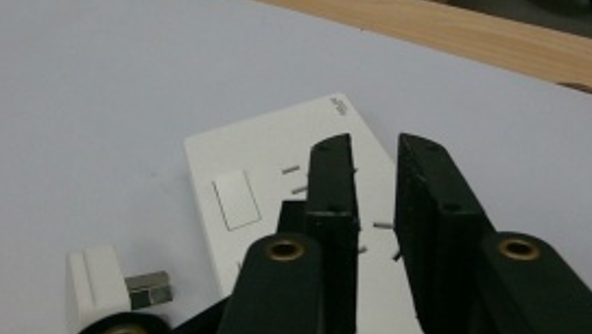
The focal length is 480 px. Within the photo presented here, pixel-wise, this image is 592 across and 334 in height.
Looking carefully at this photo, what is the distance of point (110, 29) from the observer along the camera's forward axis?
14.35 inches

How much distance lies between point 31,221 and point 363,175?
0.16 metres

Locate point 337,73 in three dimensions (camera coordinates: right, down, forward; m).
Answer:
(0.027, -0.060, 0.298)

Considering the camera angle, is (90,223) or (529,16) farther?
(529,16)

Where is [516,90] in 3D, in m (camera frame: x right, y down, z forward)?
(0.130, -0.045, 0.268)

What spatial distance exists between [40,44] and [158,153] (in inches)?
6.63

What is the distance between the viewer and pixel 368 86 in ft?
0.94

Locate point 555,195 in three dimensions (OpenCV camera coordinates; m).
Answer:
(0.122, 0.014, 0.215)

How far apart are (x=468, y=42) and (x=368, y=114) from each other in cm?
13.1

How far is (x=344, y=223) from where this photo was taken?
0.251ft

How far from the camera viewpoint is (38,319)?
20.2 centimetres

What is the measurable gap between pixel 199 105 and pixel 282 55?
68 mm

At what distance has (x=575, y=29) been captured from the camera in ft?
4.44

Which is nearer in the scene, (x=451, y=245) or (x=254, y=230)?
(x=451, y=245)

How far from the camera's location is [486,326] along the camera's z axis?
0.07 meters

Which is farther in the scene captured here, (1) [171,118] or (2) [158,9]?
(2) [158,9]

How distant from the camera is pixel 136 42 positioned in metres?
0.35

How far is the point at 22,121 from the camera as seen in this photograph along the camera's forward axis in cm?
29.5

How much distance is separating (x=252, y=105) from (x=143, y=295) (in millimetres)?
135

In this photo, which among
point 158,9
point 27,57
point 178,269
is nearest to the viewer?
point 178,269

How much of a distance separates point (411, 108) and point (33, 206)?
204 millimetres

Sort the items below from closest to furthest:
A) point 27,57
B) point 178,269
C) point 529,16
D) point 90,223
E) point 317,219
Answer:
point 317,219 → point 178,269 → point 90,223 → point 27,57 → point 529,16

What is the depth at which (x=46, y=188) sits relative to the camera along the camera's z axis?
0.831ft
